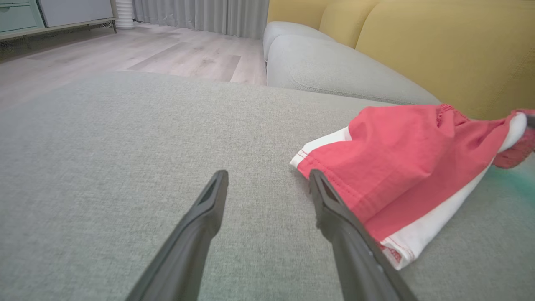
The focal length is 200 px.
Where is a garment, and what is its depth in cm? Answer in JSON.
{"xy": [403, 163], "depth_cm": 17.4}
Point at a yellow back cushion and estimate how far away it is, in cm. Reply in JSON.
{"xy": [457, 45], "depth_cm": 68.3}
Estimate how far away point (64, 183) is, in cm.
15.9
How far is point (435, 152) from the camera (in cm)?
17.8
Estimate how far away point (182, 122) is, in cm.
24.3
